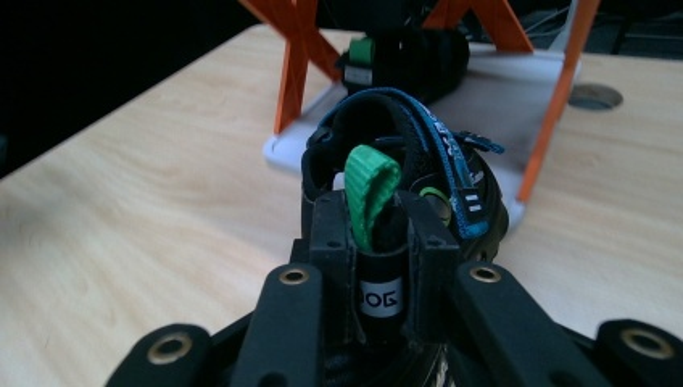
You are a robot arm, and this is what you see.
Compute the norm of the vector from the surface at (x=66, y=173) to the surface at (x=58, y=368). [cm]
Just about 26 cm.

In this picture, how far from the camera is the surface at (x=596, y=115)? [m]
Around 0.31 m.

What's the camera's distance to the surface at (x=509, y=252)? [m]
Maybe 0.24 m.

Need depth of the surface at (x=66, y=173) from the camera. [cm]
The surface at (x=66, y=173) sits about 41 cm away.

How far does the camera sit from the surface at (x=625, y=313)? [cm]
Estimated at 20 cm.

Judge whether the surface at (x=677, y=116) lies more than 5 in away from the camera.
Yep.

